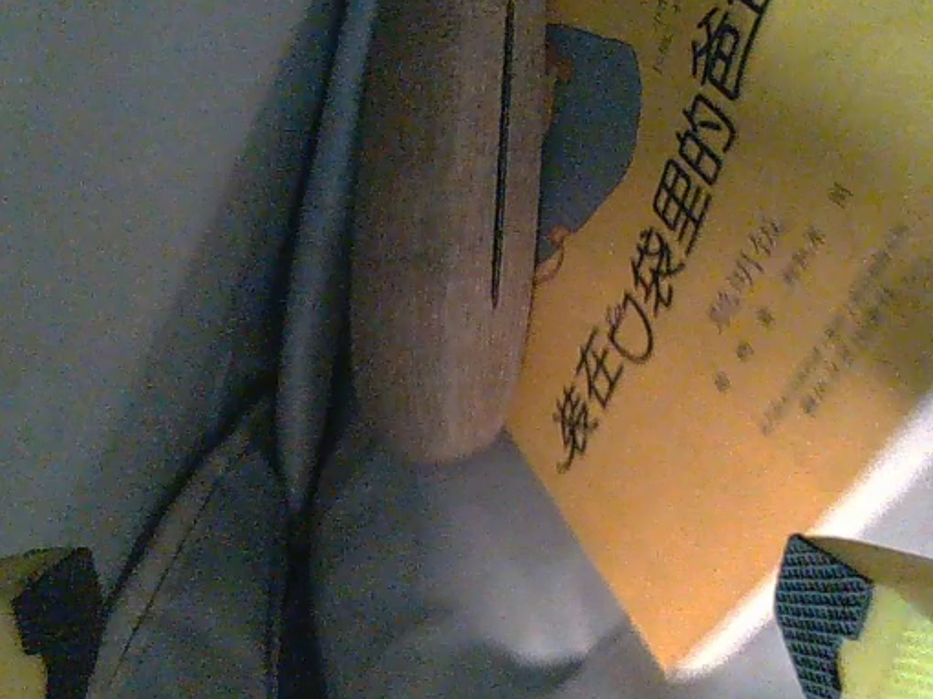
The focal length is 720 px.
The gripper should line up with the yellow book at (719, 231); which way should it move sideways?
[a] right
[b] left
[a] right
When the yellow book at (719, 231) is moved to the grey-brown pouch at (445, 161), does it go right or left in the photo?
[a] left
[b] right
[a] left
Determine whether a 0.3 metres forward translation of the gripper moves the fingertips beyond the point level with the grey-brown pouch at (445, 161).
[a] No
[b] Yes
[b] Yes
